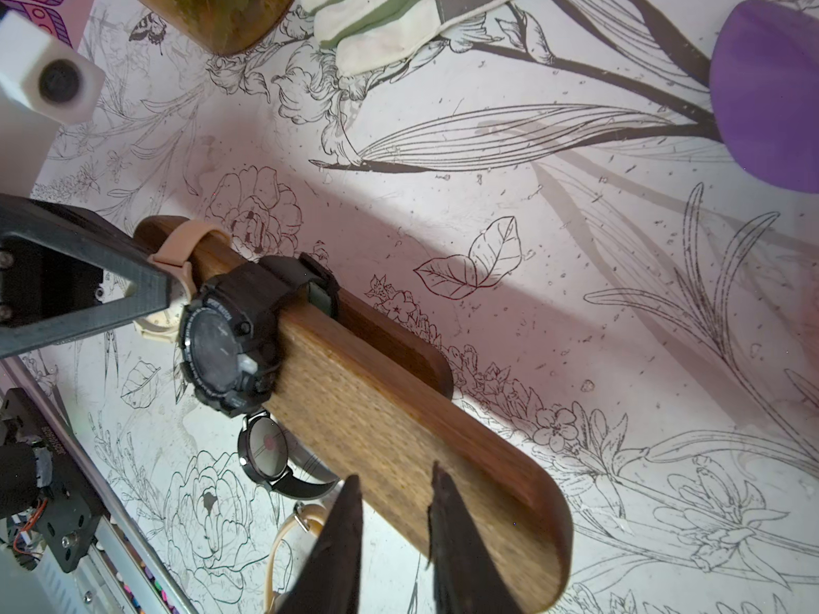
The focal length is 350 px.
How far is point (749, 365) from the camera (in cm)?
15.7
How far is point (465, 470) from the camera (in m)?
0.12
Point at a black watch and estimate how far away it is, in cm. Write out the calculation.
Location: (264, 454)
Endpoints: (242, 429), (314, 498)
Apparent span = sqrt((314 - 242)^2 + (498 - 429)^2) = 100 px
Actual span: about 6.1 cm
Distance = focal length * actual span / apparent span = 350 * 6.1 / 100 = 21.4 cm
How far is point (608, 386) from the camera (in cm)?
17.8
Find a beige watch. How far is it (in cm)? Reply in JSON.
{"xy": [156, 326], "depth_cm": 17.2}
